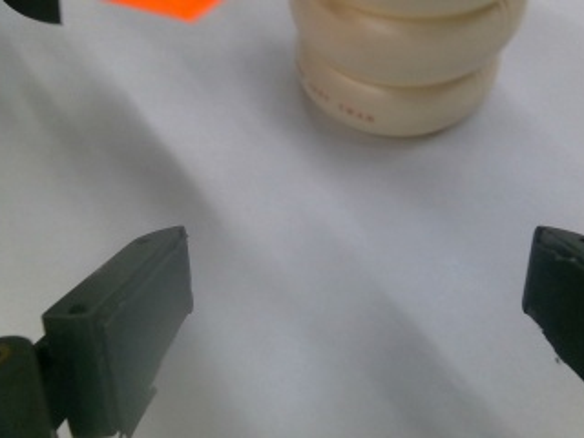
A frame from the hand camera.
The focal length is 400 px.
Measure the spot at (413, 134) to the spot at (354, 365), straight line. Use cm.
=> ~10.7 cm.
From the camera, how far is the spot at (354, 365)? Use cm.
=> ~14.7 cm.
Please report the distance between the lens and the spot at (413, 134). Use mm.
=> ~182 mm.
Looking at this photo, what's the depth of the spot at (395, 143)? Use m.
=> ~0.194 m.
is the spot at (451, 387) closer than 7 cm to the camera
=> No.
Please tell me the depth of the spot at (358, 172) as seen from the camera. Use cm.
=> ~18.8 cm.
